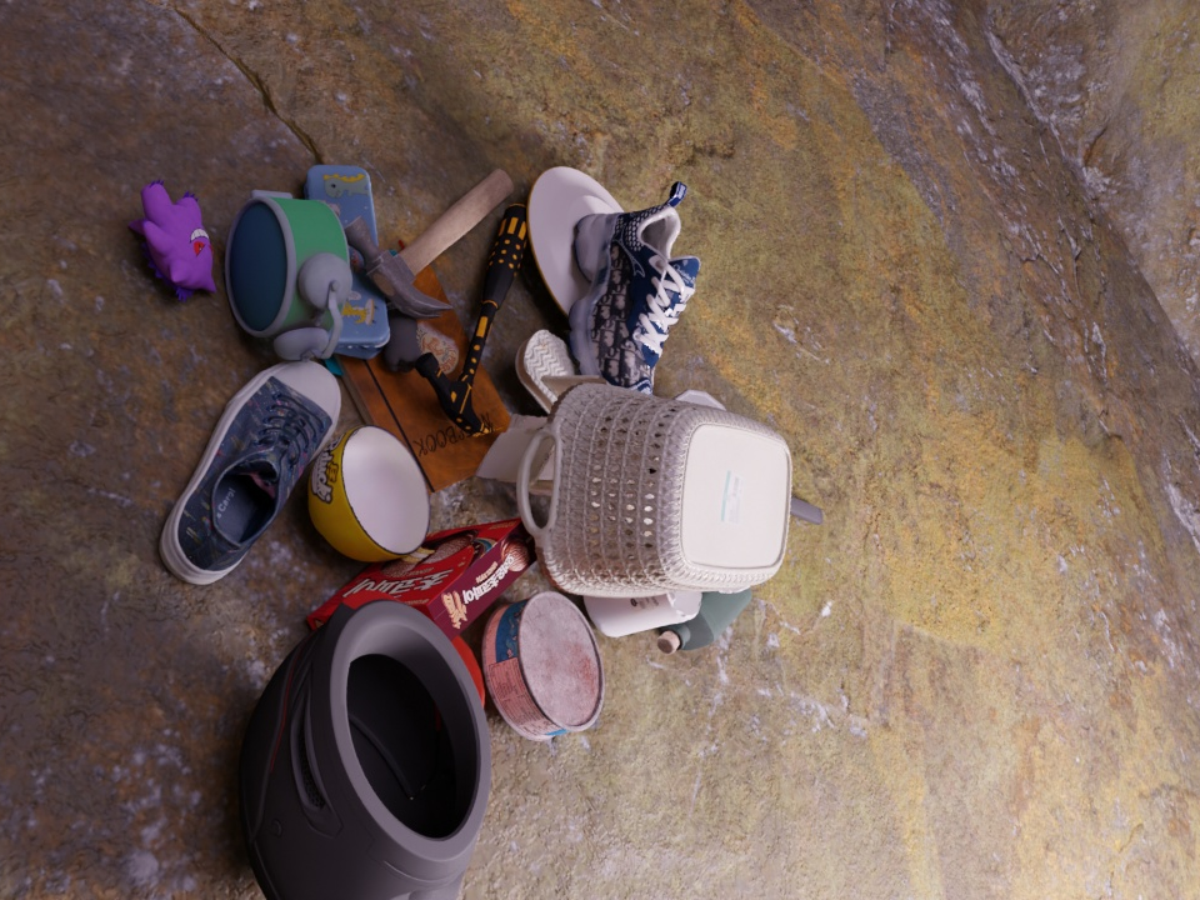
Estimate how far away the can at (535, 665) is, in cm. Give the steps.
Endpoints: (543, 591), (543, 740)
True size: about 13.7 cm
Size in pixels = 740 - 591 = 149 px
Focal length: about 1150 px
Depth = focal length * true size / size in pixels = 1150 * 13.7 / 149 = 105.7 cm
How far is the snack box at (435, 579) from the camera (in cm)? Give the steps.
Endpoints: (308, 627), (521, 523)
True size: about 19.7 cm
Size in pixels = sqrt((521 - 308)^2 + (627 - 523)^2) = 237 px
Depth = focal length * true size / size in pixels = 1150 * 19.7 / 237 = 95.6 cm
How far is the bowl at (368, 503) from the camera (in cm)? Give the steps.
Endpoints: (368, 426), (368, 562)
True size: about 11.8 cm
Size in pixels = 562 - 426 = 136 px
Depth = focal length * true size / size in pixels = 1150 * 11.8 / 136 = 99.8 cm
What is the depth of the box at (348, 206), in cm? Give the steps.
Endpoints: (336, 164), (361, 359)
True size: about 18.5 cm
Size in pixels = sqrt((361 - 336)^2 + (359 - 164)^2) = 197 px
Depth = focal length * true size / size in pixels = 1150 * 18.5 / 197 = 108.0 cm
